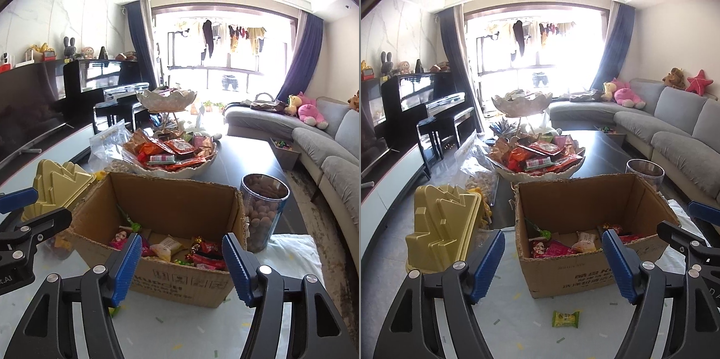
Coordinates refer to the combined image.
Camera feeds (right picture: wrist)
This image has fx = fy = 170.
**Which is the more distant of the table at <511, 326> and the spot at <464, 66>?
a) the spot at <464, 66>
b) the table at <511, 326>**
a

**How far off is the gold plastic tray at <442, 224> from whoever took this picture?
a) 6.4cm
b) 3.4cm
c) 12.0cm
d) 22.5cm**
d

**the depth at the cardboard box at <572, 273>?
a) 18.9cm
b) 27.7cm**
a

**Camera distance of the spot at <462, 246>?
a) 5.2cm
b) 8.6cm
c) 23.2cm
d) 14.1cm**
c

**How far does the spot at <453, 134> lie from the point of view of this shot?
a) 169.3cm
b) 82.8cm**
a

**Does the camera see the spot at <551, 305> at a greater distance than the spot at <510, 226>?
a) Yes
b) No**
b

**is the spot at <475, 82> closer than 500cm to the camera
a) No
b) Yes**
b

